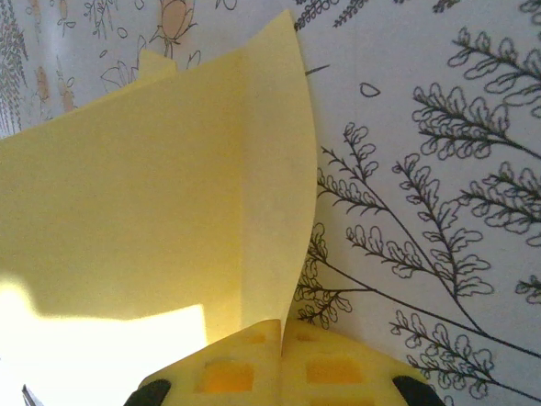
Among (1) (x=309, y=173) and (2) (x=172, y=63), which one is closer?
(1) (x=309, y=173)

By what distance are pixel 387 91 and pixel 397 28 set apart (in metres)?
0.010

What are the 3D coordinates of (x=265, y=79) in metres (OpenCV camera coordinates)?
(-0.001, -0.028, 0.082)

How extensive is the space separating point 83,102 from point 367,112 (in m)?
0.146

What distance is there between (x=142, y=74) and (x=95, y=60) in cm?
4.0

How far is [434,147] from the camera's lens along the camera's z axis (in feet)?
0.196

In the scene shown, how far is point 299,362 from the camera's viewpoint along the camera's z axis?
0.069 metres

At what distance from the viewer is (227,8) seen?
0.088 metres

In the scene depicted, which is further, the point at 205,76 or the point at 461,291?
the point at 205,76

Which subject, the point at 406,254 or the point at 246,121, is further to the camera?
the point at 246,121

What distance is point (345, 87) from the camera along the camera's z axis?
69 millimetres

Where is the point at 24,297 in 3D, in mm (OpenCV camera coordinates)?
(-75, 29, 110)

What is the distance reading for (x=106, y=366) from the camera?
4.67 inches

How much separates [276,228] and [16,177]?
7.2 centimetres

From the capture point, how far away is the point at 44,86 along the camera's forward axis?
0.198 meters

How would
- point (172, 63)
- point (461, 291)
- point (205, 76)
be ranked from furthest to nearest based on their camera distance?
1. point (172, 63)
2. point (205, 76)
3. point (461, 291)

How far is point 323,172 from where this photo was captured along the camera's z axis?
0.077 meters

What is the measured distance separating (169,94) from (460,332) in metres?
0.082

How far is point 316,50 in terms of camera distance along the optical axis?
0.237 feet

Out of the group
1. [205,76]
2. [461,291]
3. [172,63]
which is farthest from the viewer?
[172,63]

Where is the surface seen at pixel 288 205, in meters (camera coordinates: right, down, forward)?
(0.004, 0.001, 0.083)

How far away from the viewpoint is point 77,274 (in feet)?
0.348
